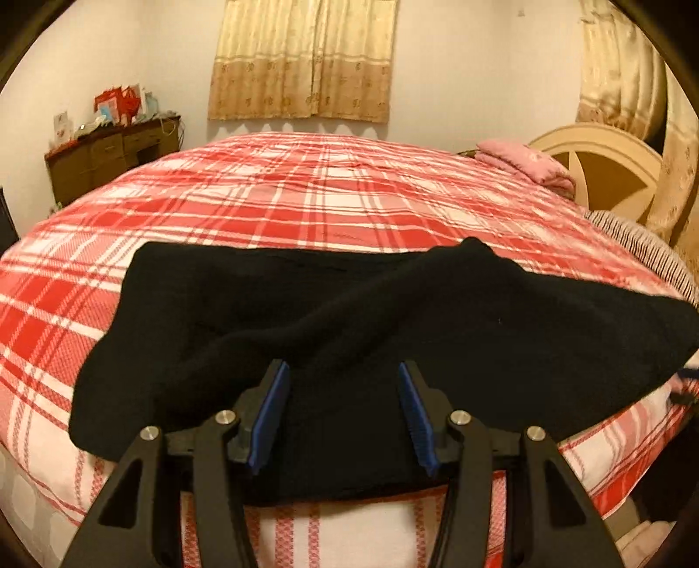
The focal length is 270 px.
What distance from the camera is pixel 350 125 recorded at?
1.943 meters

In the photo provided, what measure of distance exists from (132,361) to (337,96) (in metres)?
2.347

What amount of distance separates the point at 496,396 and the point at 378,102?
237.0 cm

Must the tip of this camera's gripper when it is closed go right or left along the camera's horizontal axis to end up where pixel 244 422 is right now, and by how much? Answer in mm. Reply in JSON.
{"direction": "left", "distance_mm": 30}

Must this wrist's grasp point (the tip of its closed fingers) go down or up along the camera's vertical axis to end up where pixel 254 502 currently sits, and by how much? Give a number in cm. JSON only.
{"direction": "down", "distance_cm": 4.7}

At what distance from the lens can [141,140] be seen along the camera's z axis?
132.0 centimetres

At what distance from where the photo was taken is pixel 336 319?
138 mm

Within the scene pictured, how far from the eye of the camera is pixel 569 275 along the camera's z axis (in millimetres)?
244

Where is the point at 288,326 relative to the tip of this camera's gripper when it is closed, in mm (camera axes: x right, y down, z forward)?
(-26, -20, 4)

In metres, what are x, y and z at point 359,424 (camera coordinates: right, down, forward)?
(0.008, 0.055, 0.107)

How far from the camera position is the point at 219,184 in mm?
331

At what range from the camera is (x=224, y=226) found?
227mm

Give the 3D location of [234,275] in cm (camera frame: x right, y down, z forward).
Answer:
(-6.2, -1.3, 14.7)

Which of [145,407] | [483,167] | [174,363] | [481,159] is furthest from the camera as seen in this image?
[481,159]

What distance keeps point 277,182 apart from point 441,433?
0.376 meters

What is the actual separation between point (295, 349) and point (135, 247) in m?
0.175

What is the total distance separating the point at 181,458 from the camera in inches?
2.37

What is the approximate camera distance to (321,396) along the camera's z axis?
0.116m

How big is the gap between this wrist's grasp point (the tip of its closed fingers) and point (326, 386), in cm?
1.4

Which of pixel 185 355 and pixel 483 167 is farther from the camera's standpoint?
pixel 483 167

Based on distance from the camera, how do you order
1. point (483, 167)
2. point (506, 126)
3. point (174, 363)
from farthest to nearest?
point (506, 126) > point (483, 167) > point (174, 363)

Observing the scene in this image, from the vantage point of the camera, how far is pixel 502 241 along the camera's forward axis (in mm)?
291

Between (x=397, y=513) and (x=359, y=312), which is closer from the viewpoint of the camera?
(x=397, y=513)

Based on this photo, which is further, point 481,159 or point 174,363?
point 481,159

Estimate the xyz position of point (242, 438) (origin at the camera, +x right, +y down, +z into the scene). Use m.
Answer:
(-0.029, 0.041, 0.068)

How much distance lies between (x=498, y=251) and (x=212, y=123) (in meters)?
2.530

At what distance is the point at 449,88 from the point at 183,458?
8.802 feet
